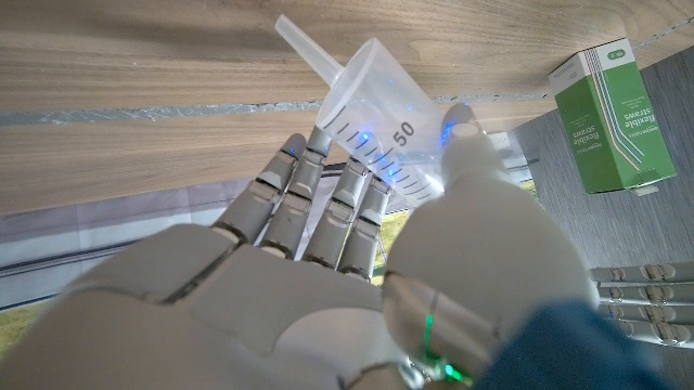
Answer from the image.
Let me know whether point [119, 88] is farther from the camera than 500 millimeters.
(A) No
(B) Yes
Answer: (A)
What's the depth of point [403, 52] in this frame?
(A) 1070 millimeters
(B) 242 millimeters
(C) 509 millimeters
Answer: (B)
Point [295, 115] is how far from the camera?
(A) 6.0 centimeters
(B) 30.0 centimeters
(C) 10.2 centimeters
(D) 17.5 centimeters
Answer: (B)
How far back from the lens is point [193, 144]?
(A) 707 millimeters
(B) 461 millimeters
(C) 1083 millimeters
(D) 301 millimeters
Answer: (D)
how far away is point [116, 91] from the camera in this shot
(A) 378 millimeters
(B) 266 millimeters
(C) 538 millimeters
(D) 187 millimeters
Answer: (D)
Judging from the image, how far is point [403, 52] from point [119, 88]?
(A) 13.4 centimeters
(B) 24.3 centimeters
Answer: (B)
